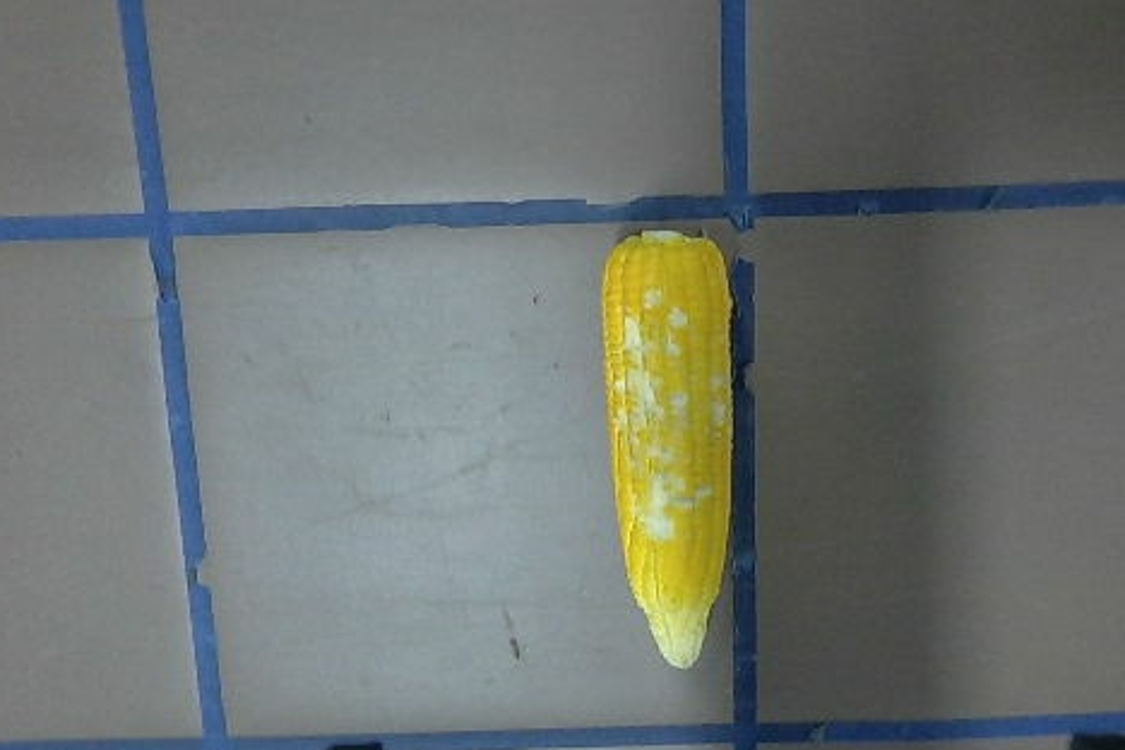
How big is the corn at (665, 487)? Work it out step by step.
True span ≈ 17.6 cm
Opposite edges: (665, 231), (665, 657)
Span in the image = 657 - 231 = 426 px
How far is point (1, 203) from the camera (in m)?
0.45
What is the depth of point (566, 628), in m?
0.49
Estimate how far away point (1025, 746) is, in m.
0.50
